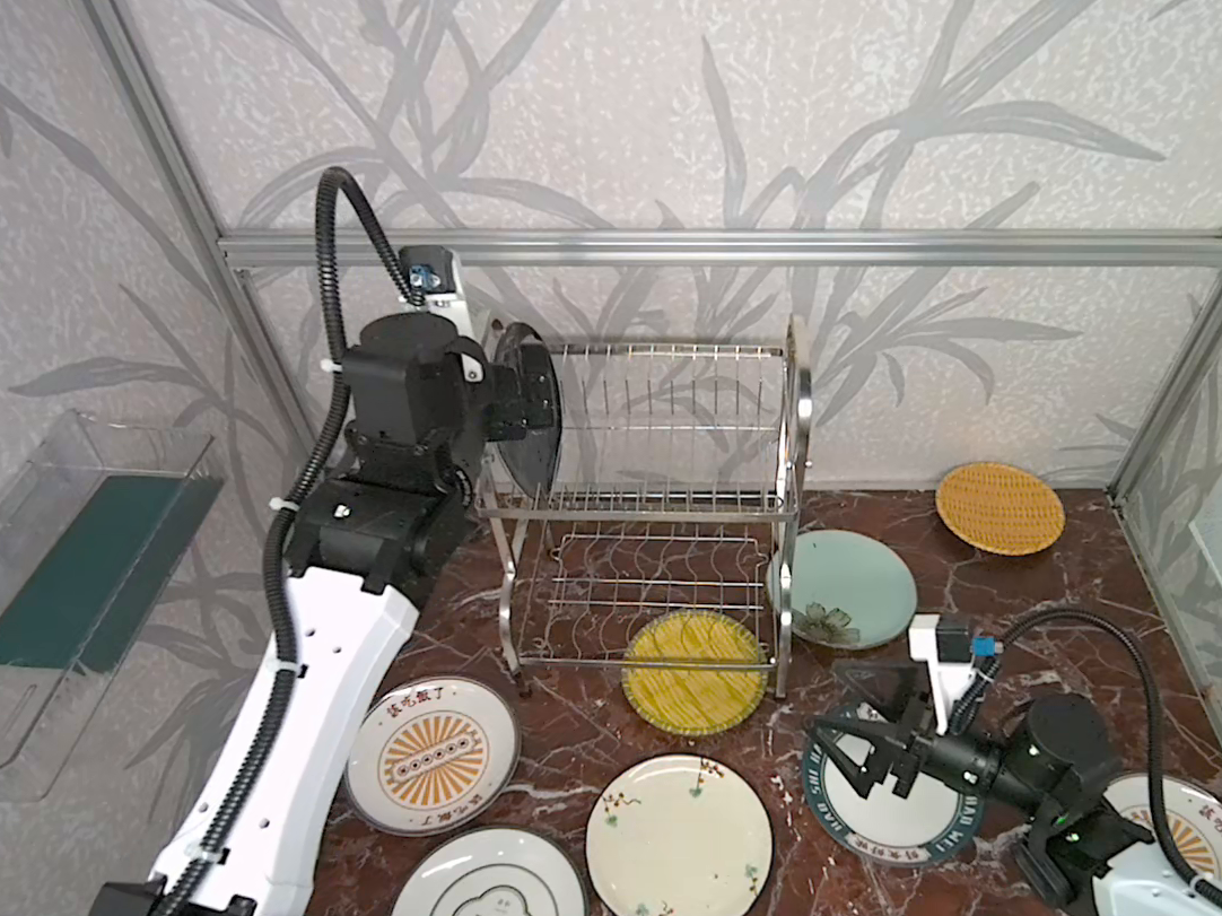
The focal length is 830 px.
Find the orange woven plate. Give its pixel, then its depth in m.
(988, 505), 1.231 m
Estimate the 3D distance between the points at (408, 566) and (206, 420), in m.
0.668
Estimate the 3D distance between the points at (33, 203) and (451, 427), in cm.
52.4
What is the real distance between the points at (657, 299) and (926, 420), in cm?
43.4
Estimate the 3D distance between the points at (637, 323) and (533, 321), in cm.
13.4
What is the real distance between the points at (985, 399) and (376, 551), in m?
0.954
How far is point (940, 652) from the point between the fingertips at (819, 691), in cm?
12.0
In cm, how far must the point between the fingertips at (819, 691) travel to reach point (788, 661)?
22.4
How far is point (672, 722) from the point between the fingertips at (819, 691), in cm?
28.9
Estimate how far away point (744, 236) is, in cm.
97.7
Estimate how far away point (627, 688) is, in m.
1.006
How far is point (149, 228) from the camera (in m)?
0.877
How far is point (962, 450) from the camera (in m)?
1.252
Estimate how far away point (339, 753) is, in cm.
45.9
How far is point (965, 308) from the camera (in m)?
1.069
